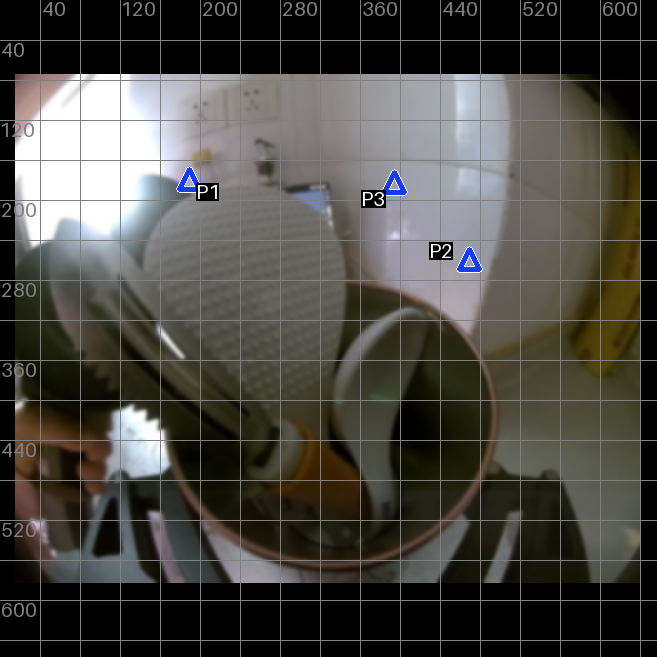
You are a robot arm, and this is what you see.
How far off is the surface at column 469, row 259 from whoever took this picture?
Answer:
about 13 centimetres
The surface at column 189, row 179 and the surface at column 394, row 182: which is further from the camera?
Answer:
the surface at column 189, row 179
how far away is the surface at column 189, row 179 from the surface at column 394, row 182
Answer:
about 33 centimetres
